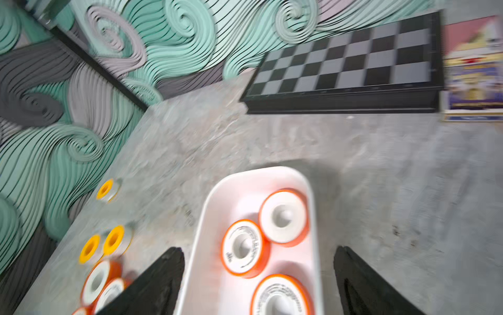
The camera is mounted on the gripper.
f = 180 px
**If a robot sorting these two by position mixed up its rule and ordered them right-to-left instead of left-to-right, which comes first, the orange-rimmed sealing tape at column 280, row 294 or the small yellow plastic spool at column 118, row 241?**
the orange-rimmed sealing tape

**To make the small yellow plastic spool at column 118, row 241 as far from the camera as the orange-rimmed sealing tape, which way would the small yellow plastic spool at column 118, row 241 need to move, away from the camera or toward the camera?**
toward the camera

**If a scanner moves across this frame left to right, which of the small yellow plastic spool at column 118, row 241 or the orange-rimmed sealing tape gets scanned earlier?**
the small yellow plastic spool

**If the arm drove the camera straight at either of the orange-rimmed sealing tape or the small yellow plastic spool at column 118, row 241 at the same speed, which would leave more time to stop before impact?**
the small yellow plastic spool

